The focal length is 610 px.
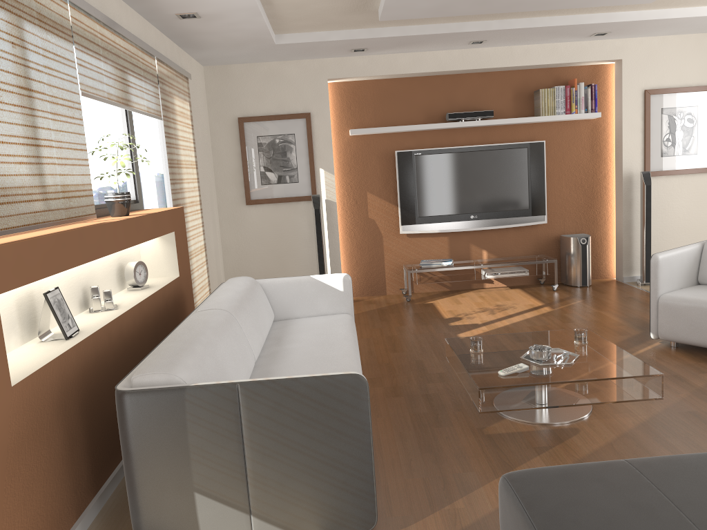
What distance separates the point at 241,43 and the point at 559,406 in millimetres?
3941

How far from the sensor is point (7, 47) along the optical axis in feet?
7.70

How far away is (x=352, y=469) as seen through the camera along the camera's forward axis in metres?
2.22

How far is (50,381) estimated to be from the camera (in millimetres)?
2318

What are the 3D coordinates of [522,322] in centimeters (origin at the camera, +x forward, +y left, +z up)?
(522, -144, -49)

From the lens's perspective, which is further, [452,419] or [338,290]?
[338,290]

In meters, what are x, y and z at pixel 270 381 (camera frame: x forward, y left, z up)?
(2.16, 0.29, -0.41)

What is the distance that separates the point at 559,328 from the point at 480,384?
2223 mm

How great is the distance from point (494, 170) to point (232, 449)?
5.01m

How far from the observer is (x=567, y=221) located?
670cm

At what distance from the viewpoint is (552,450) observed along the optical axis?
289cm

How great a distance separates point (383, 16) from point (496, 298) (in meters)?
2.98

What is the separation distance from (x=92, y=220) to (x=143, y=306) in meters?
0.55

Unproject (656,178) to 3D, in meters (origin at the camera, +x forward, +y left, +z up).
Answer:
(6.41, -3.17, 0.91)

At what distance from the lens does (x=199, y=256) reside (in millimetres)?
5261

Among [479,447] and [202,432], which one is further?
[479,447]

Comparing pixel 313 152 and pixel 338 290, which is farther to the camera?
pixel 313 152

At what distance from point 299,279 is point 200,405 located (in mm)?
2199

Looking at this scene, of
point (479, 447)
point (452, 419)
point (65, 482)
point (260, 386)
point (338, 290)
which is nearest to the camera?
point (260, 386)

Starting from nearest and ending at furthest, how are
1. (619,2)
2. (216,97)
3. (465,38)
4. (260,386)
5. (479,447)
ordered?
1. (260,386)
2. (479,447)
3. (619,2)
4. (465,38)
5. (216,97)

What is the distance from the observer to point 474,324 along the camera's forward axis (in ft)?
17.2

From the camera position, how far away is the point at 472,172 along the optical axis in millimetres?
6500

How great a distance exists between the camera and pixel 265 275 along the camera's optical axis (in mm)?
6437
